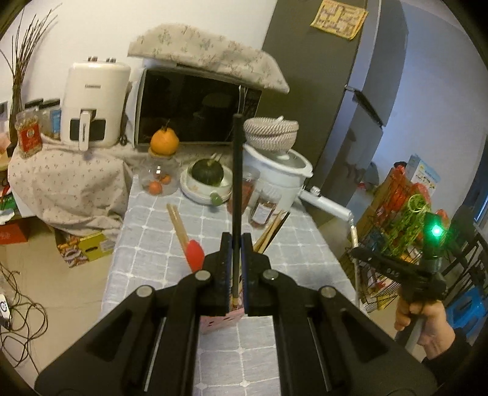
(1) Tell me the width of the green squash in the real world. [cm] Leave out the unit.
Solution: 9.8
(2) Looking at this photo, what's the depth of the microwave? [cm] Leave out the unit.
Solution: 54.4
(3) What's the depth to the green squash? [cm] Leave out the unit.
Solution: 54.4
